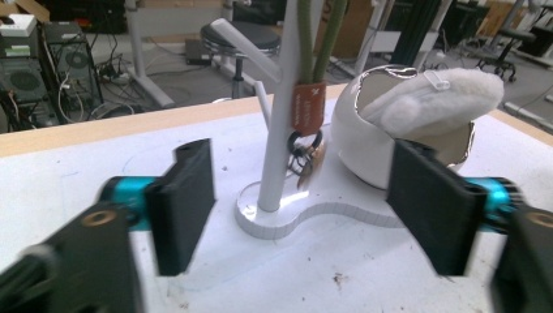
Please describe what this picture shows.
Two dark gripper fingers face a white stand with items hanging from it and a rounded container holding a fluffy object, all on a table in a cluttered room with computers and a stool in the background.
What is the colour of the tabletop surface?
White
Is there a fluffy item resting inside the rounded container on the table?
Yes, a fluffy item is resting inside the rounded container.
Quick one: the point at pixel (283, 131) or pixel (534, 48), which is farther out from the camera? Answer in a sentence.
Pixel (534, 48) is deeper.
